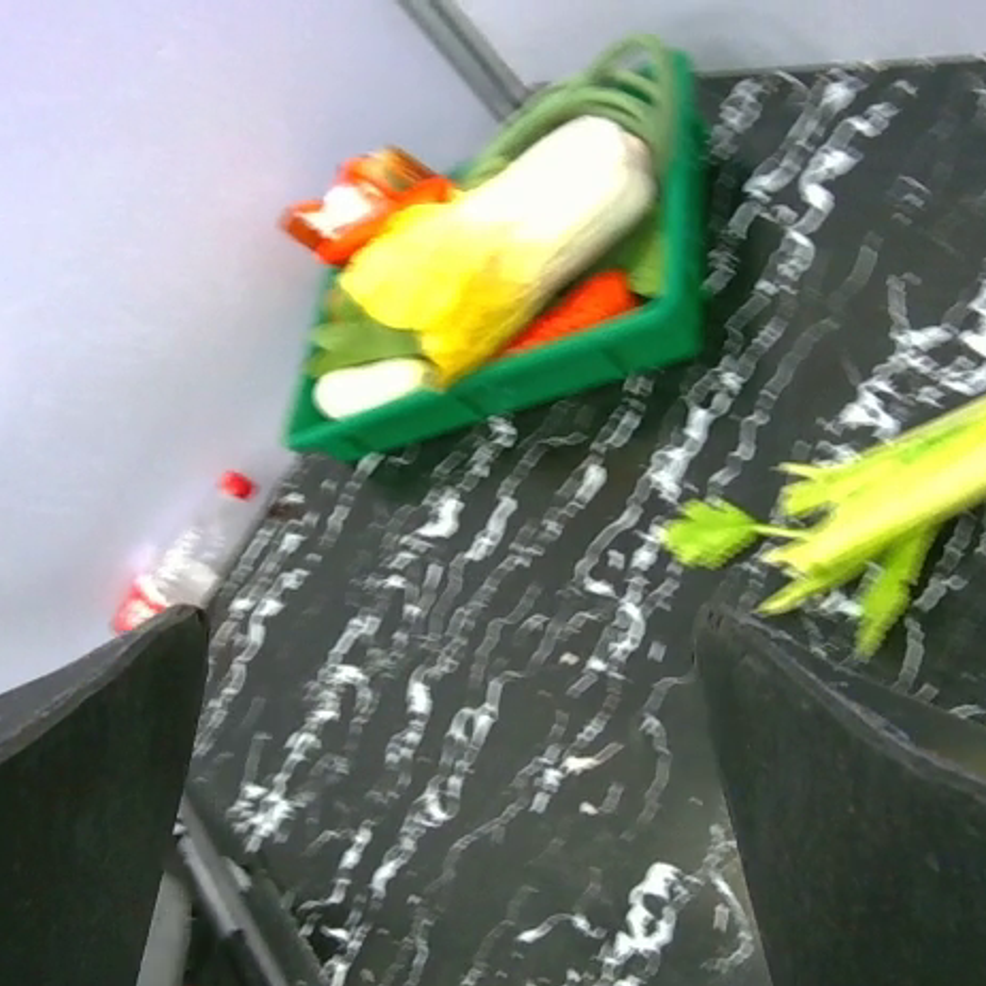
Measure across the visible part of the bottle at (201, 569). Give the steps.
True span ≈ 6.0 cm
Edges: (170, 544), (218, 584)
Span in pixels = sqrt((218 - 170)^2 + (584 - 544)^2) = 62 px
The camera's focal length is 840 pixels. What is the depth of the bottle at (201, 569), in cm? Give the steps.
Distance = focal length * true span / span in pixels = 840 * 6.0 / 62 = 81.3 cm
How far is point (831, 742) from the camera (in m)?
0.094
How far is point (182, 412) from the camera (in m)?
0.785
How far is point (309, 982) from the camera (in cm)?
53.7
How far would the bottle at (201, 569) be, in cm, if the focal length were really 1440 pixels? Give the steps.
Distance = focal length * true span / span in pixels = 1440 * 6.0 / 62 = 139.4 cm
